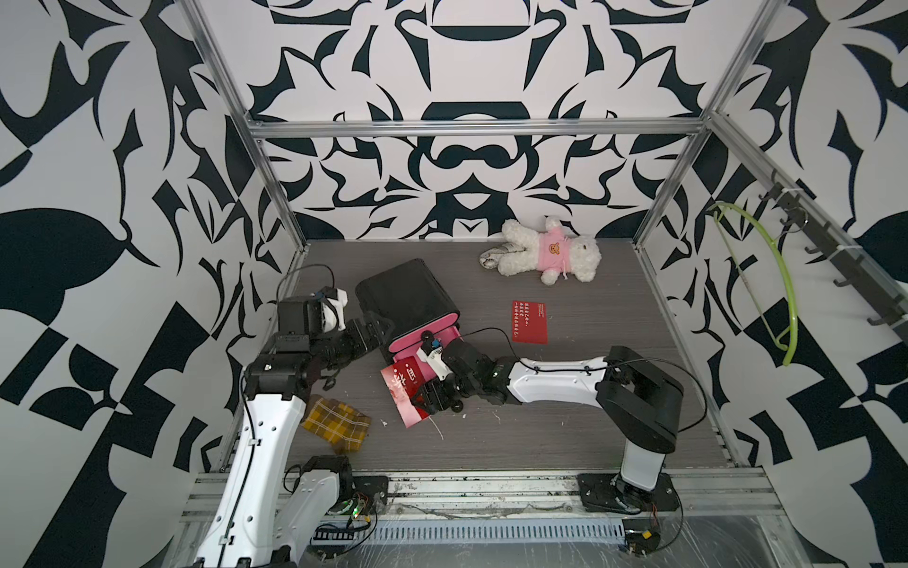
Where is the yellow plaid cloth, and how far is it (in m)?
(348, 427), 0.830 m
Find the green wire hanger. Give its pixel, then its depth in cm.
(781, 345), 70.1 cm
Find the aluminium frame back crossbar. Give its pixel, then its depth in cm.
(255, 126), 93.0 cm
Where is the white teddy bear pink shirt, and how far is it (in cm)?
(557, 252), 109.3 cm
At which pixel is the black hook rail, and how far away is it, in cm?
(894, 312), 51.2 cm
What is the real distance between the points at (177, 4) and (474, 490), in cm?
117.4
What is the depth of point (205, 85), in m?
0.810
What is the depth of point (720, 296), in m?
0.910
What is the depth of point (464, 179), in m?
1.093
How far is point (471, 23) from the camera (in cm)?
77.4
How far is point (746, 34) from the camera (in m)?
0.793
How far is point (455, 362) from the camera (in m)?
0.682
